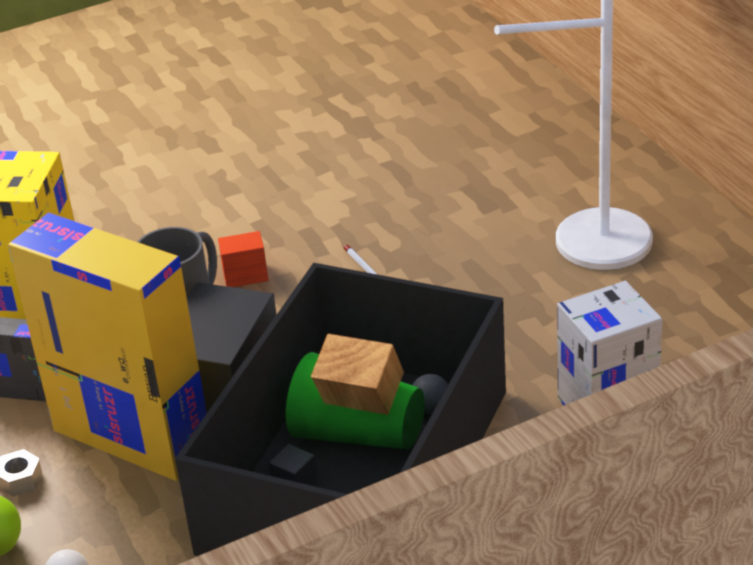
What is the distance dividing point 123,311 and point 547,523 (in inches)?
26.69

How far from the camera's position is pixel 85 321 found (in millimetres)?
1551

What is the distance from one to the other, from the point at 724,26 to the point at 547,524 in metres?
1.026

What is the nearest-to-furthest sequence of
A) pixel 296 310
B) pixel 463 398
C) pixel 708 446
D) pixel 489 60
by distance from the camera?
pixel 708 446 → pixel 463 398 → pixel 296 310 → pixel 489 60

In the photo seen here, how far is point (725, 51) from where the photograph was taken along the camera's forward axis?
1.833 metres

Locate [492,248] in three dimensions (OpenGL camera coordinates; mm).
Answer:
(130, 38, -1885)

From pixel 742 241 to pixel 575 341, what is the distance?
36.5 centimetres

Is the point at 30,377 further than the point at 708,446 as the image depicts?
Yes

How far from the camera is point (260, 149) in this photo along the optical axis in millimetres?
2085

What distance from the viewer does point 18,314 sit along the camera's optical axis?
1.809m

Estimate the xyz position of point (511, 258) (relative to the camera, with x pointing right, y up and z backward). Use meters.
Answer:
(0.149, 0.027, -1.867)

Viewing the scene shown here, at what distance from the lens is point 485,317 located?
1631mm

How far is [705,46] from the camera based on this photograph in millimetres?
1866

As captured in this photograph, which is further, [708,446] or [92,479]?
[92,479]

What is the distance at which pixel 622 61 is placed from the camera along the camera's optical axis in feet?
6.694

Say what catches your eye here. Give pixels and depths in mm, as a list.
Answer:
- block (358, 373): 1541 mm
- pencil (358, 259): 1875 mm

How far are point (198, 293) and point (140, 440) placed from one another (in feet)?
0.589

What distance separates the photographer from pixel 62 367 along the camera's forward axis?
161.6 cm
